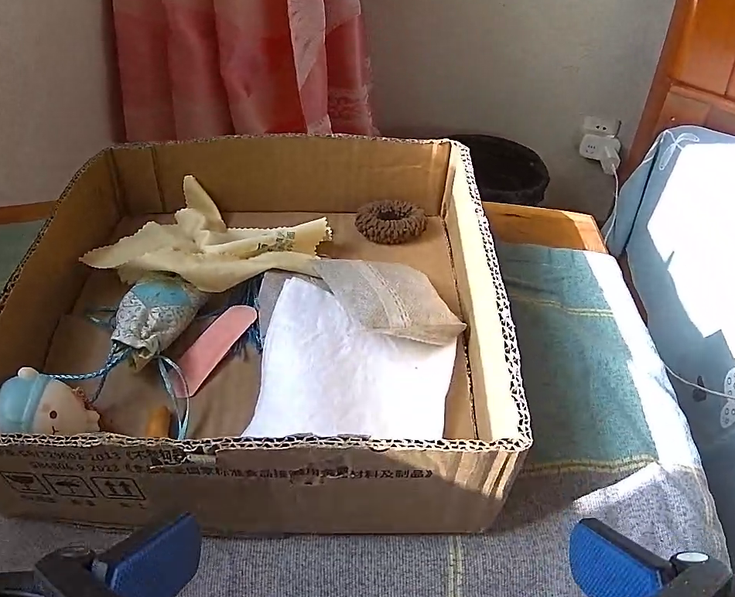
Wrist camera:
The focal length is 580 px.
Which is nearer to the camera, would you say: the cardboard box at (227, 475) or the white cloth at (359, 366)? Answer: the cardboard box
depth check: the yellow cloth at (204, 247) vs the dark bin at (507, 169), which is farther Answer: the dark bin
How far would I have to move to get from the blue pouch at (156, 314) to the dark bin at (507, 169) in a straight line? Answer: 1009 mm
